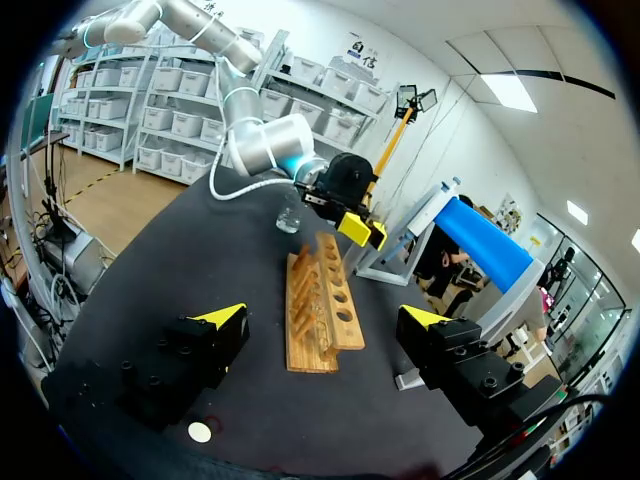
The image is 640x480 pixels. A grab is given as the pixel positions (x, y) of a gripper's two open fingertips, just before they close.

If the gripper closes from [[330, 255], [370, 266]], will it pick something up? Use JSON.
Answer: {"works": true}

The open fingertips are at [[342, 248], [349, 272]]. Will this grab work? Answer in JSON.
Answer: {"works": true}

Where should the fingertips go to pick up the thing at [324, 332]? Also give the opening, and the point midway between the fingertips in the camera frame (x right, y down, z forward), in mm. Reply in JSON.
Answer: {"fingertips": [[315, 242], [364, 265]], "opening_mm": 74, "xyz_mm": [22, 28, 286]}

